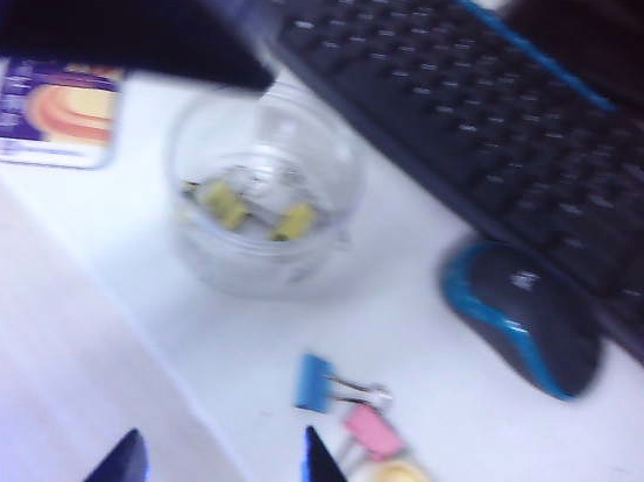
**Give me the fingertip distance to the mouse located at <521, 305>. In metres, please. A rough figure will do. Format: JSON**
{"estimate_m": 0.23}

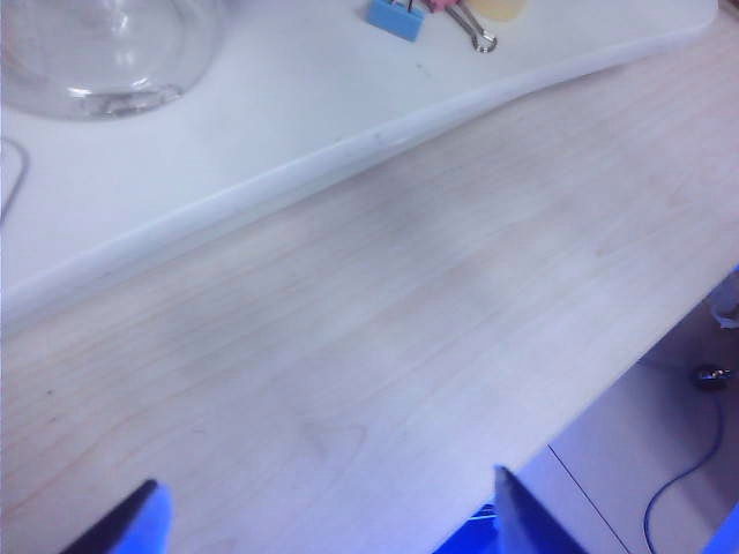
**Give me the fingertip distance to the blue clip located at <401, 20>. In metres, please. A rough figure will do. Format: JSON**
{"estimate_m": 0.23}

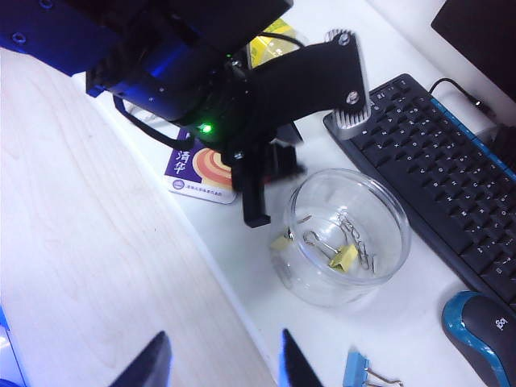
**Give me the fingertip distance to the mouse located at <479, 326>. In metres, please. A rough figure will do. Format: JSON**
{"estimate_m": 0.28}

